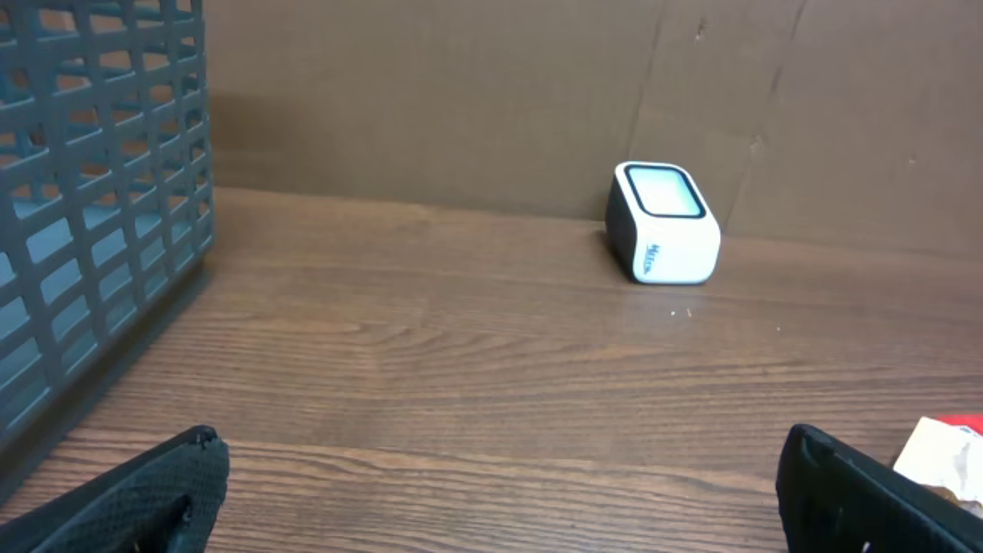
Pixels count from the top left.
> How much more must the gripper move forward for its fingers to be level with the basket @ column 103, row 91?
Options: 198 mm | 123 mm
198 mm
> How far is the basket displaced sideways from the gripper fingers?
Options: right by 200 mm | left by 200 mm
left by 200 mm
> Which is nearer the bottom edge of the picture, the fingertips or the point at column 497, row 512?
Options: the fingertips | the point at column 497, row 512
the point at column 497, row 512
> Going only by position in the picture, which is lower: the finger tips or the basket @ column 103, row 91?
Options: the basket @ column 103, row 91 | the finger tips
the finger tips
